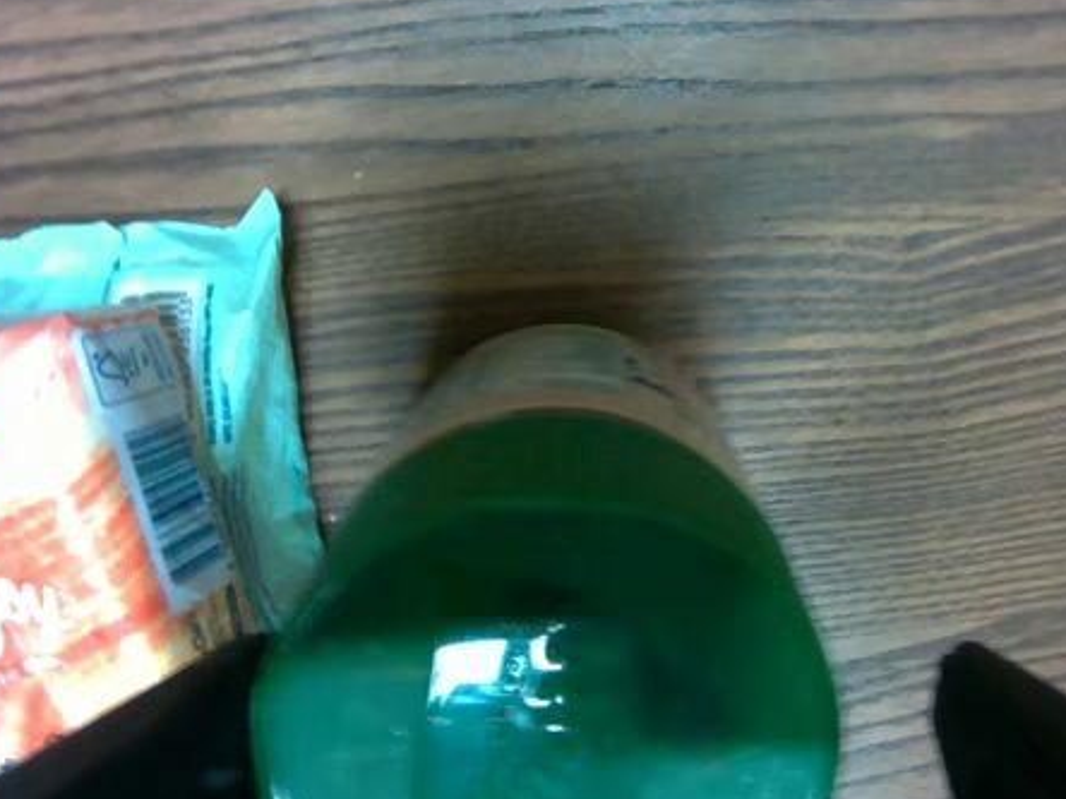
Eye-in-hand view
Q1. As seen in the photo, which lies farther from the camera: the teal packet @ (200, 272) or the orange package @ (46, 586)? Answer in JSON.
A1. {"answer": "teal packet"}

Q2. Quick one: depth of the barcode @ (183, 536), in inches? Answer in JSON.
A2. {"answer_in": 4.8}

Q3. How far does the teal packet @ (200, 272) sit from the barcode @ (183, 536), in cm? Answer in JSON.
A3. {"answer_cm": 4.7}

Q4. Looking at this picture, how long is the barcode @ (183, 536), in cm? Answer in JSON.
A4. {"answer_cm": 2.4}

